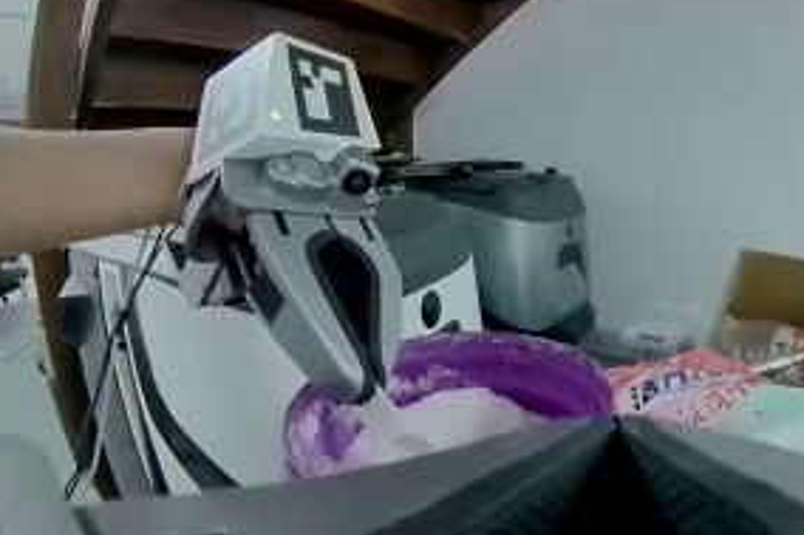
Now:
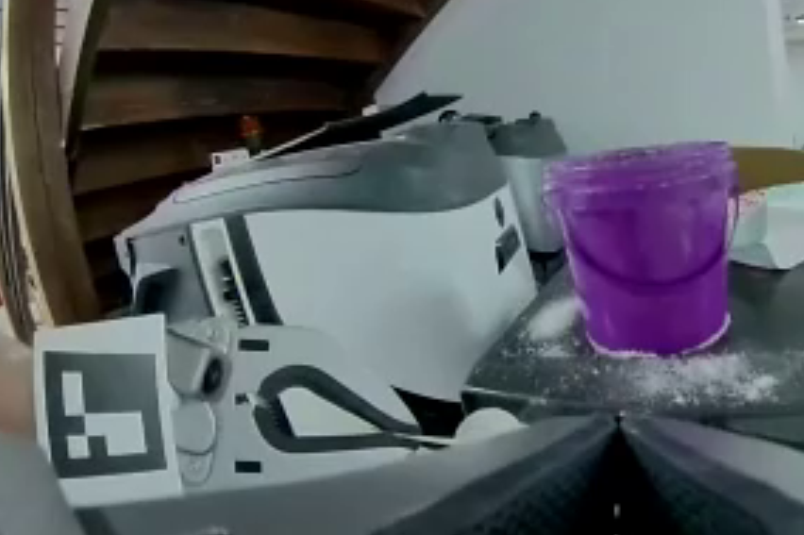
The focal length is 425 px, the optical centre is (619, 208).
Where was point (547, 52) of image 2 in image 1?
[586, 100]
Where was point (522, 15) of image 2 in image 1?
[565, 57]
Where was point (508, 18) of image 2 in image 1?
[550, 57]
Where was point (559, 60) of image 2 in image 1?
[597, 111]
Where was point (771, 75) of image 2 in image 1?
out of view
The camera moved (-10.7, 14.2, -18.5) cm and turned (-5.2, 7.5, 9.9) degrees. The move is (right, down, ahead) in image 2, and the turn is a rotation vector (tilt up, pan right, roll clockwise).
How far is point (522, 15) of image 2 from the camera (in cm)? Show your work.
Match in image 1: (565, 57)
Lens distortion: too large to triangulate
Estimated depth ~ 162.5 cm
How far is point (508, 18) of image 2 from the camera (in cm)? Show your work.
Match in image 1: (550, 57)
Lens distortion: too large to triangulate
Estimated depth ~ 163.3 cm
